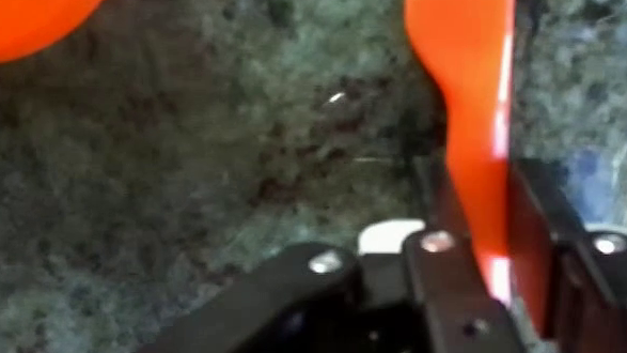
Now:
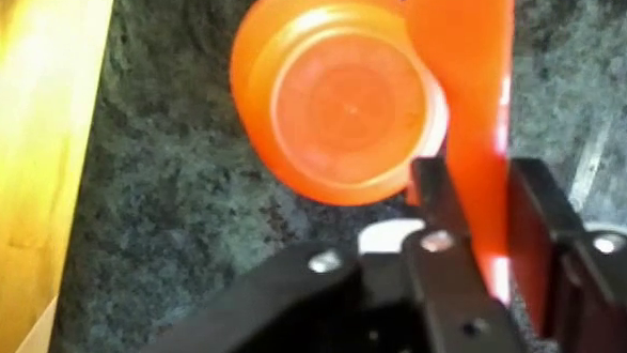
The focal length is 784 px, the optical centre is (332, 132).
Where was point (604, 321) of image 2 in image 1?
on the gripper
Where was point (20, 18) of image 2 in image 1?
out of view
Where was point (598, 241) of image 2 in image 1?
on the gripper
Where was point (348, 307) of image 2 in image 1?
on the gripper
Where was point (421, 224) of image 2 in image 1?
on the gripper
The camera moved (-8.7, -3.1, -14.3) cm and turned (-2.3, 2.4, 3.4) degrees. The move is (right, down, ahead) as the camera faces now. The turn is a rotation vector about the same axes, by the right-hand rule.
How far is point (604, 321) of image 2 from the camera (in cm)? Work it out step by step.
Match in image 1: it moves with the camera, so can't triangulate
Depth by eye ≈ 11.5 cm
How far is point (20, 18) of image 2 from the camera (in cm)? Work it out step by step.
Match in image 1: out of view, so can't triangulate
Depth by eye ≈ 119.1 cm
